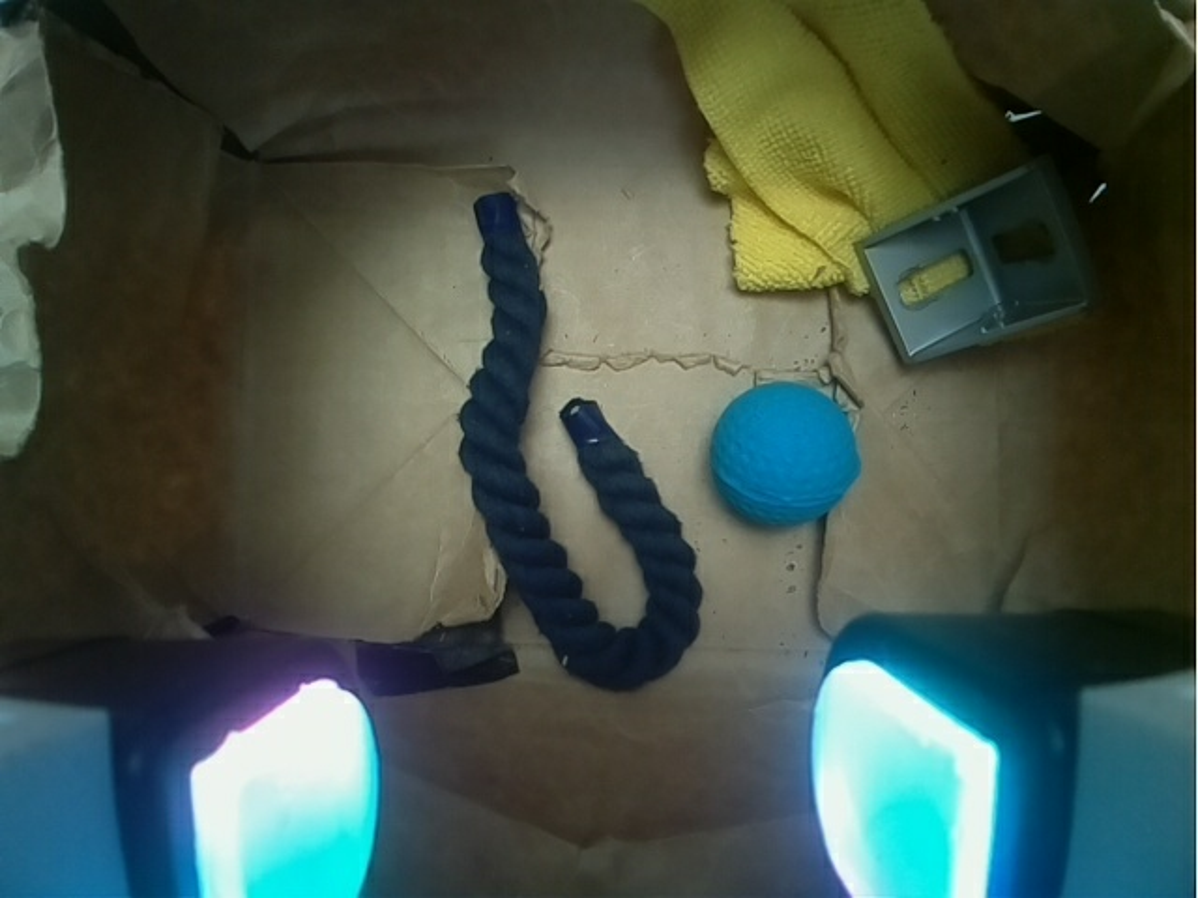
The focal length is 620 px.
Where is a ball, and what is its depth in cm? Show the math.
Position in the image: (785, 457)
Edges: (785, 382), (785, 526)
Apparent size = 526 - 382 = 144 px
Real size ≈ 4.1 cm
Distance from the camera = focal length * real size / apparent size = 620 * 4.1 / 144 = 17.7 cm
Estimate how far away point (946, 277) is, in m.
0.17
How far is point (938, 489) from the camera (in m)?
0.19
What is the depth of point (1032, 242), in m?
0.16
